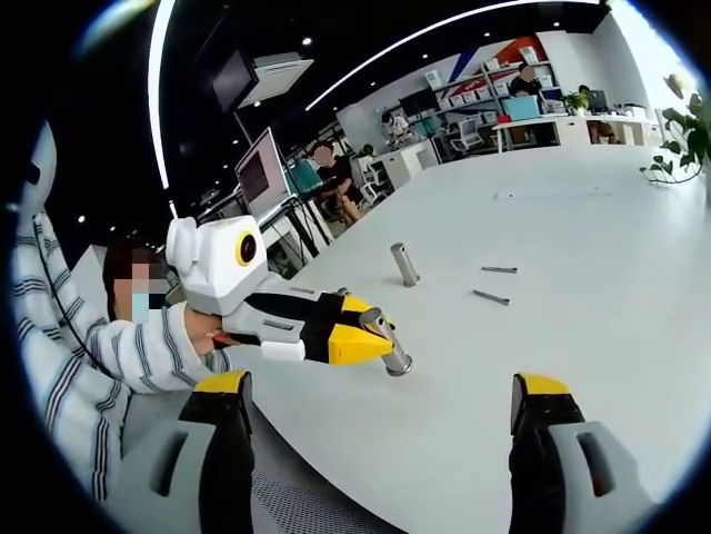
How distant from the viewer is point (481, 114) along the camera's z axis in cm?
381.6

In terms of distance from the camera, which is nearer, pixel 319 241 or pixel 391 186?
pixel 319 241

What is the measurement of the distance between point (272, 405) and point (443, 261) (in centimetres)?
32.5

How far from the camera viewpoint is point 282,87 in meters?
2.583

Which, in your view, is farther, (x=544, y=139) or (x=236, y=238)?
(x=544, y=139)

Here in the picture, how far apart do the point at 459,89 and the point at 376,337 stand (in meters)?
5.760

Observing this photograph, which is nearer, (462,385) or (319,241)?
(462,385)

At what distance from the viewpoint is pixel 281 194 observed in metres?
0.672

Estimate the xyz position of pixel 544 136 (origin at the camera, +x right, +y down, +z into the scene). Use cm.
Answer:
(247.9, -194.0, 224.9)

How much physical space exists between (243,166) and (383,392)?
3.003ft

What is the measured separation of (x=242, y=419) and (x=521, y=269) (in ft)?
1.038

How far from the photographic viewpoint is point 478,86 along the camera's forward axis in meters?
3.447

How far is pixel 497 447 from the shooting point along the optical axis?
120 mm

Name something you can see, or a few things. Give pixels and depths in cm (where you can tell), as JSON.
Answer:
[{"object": "striped sleeve", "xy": [100, 345]}, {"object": "held pin", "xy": [396, 357], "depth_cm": 18.5}, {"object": "standing pin", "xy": [401, 264], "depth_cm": 32.8}]

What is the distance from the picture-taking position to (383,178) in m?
3.637

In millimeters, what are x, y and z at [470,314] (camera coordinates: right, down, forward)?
(112, 47, 248)

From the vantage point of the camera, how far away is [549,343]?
0.166 metres

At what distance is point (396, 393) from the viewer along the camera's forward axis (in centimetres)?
20.7
